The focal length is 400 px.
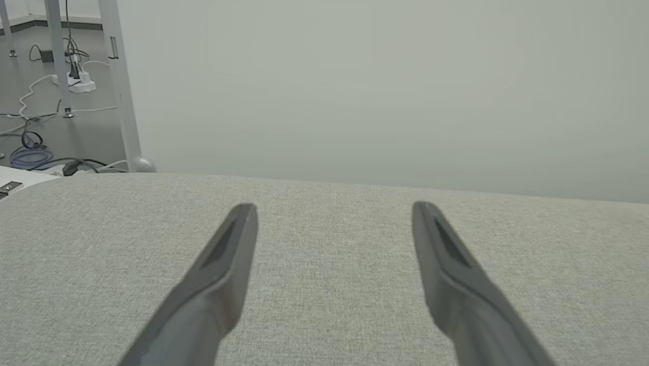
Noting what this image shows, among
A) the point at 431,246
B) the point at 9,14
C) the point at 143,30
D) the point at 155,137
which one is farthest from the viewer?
the point at 9,14

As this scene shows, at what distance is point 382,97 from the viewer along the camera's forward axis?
25.23 inches

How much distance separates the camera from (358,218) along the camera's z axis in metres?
0.392

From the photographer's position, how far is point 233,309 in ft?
0.267

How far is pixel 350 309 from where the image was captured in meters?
0.285

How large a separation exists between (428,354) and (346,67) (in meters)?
0.465

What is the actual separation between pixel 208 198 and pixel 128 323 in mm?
168

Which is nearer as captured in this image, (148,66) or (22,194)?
(22,194)

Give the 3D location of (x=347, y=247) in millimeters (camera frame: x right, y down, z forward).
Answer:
(20, 57, 348)

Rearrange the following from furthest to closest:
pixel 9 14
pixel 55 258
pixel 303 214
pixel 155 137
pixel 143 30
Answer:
pixel 9 14, pixel 155 137, pixel 143 30, pixel 303 214, pixel 55 258

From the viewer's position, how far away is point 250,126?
2.215 ft

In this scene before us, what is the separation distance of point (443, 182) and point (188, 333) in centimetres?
69.5

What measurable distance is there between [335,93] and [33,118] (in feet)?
4.457

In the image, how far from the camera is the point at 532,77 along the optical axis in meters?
0.615

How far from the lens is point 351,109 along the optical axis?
65.3cm

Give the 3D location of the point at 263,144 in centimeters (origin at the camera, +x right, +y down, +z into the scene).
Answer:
(-10.8, -6.8, 69.3)

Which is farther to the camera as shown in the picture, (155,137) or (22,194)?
(155,137)

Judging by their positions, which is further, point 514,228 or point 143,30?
point 143,30

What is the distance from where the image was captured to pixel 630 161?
2.245 feet

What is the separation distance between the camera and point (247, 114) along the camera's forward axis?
26.15 inches

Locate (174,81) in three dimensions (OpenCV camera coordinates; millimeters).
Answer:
(-247, -167, 639)

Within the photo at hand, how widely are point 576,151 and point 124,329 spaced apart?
28.56 inches

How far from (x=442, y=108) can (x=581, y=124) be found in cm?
23.6
